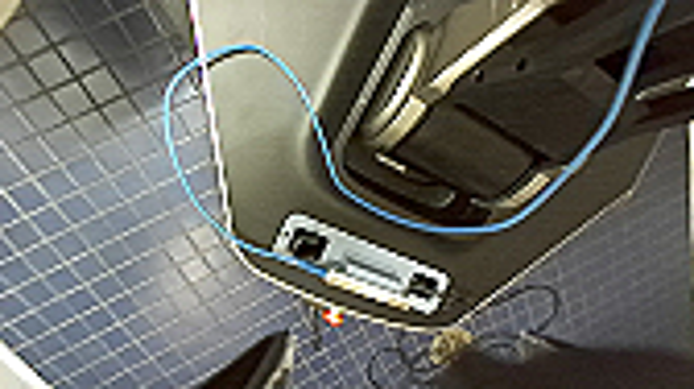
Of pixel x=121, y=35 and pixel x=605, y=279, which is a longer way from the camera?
pixel x=605, y=279

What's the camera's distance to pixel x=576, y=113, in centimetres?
roughly 27.4 cm

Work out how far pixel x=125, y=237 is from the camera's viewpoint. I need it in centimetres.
roughly 70.1 cm

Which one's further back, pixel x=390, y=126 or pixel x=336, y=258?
pixel x=336, y=258

